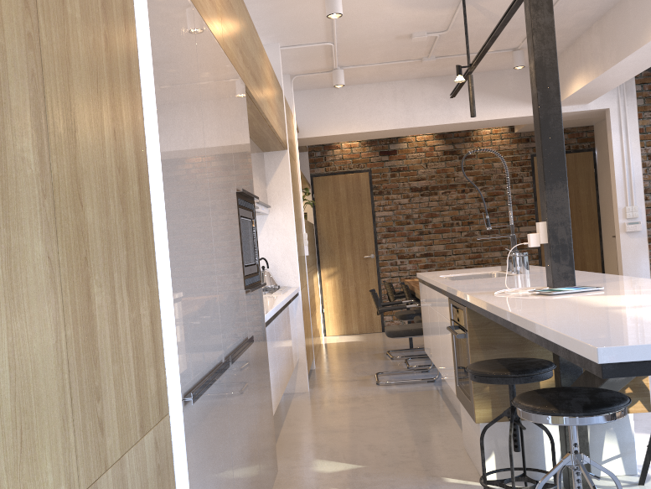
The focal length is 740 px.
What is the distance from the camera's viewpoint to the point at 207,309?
2.19 metres

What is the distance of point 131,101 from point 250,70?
240cm

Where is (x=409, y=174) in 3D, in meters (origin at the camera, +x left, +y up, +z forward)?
(-1.08, 0.90, 9.72)

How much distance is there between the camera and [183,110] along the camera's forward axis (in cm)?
209

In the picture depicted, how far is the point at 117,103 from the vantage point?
147cm

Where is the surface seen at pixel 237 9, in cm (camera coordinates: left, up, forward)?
(42, 112, 354)

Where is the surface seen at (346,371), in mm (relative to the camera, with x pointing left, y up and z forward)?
(-193, -1184, 6905)

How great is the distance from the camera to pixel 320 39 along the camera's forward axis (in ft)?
20.0

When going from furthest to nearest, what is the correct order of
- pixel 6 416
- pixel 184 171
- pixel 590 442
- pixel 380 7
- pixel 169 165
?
pixel 380 7, pixel 590 442, pixel 184 171, pixel 169 165, pixel 6 416

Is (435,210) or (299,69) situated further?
(435,210)

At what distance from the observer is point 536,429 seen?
351 cm

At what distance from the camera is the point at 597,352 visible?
5.34 feet

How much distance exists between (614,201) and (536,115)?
16.7 ft

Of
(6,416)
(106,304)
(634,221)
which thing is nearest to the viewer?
(6,416)

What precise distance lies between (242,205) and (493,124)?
18.7 ft

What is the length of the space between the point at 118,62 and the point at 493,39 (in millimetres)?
3395

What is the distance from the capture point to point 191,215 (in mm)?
2077

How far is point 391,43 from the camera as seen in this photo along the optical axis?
644 cm

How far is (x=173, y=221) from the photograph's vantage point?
185 cm

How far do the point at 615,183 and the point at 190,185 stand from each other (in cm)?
675

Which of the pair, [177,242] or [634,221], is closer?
[177,242]

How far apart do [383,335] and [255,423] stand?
6496 millimetres

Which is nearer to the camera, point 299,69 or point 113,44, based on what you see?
point 113,44
